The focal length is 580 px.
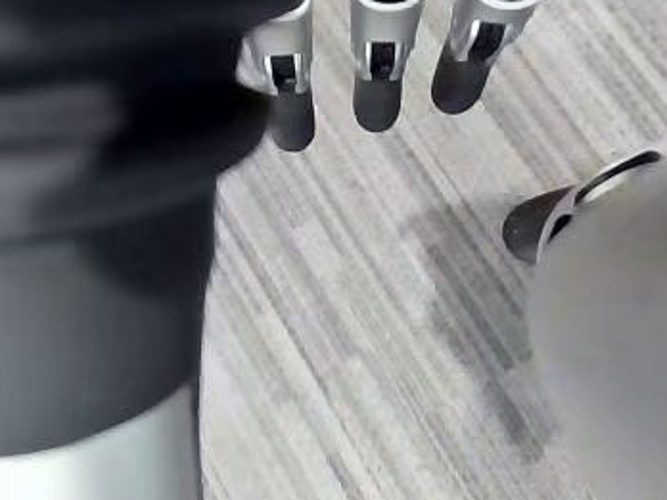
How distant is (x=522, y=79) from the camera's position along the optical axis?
0.63 m

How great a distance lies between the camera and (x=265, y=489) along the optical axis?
72.3cm

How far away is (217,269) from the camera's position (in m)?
0.74

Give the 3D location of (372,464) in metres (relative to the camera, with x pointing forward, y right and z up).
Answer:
(0.682, 0.045, -0.251)

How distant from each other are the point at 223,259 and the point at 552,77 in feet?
1.44

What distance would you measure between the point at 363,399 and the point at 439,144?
30.9 cm

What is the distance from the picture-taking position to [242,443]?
73.3 cm

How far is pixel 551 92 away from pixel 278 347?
1.398 ft

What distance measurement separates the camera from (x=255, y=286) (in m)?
0.73

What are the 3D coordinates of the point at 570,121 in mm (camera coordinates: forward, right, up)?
(620, 247, 135)

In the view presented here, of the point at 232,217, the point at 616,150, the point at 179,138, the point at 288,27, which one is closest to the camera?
the point at 179,138

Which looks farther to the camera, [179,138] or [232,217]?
[232,217]

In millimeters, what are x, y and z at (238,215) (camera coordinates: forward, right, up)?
(737, -123, 44)

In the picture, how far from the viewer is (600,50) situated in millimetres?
614

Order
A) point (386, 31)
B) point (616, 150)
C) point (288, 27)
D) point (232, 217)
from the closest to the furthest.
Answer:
1. point (288, 27)
2. point (386, 31)
3. point (616, 150)
4. point (232, 217)

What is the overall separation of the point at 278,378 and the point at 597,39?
1.711ft

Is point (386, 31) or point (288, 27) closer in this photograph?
point (288, 27)

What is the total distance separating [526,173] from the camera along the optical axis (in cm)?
63.2

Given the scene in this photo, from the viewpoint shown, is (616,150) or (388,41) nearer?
(388,41)

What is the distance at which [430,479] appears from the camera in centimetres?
66.3

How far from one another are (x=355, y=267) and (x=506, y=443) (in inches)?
10.00

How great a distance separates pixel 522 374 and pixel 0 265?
2.102 feet

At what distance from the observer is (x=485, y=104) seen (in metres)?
0.65
